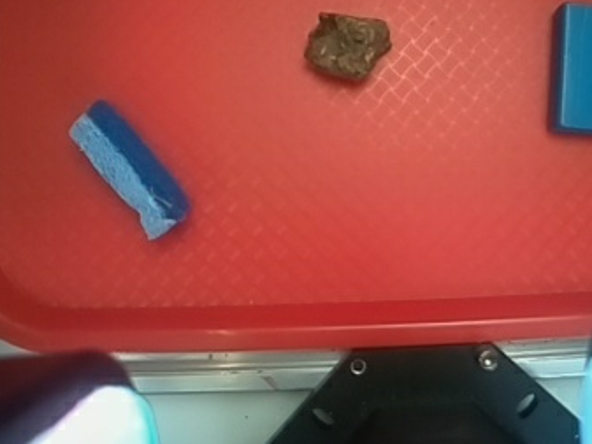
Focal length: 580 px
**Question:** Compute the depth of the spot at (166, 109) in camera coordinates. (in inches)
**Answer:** 11.5 inches

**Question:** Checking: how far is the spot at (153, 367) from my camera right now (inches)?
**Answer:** 11.7 inches

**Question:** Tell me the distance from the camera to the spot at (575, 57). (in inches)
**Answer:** 10.1 inches

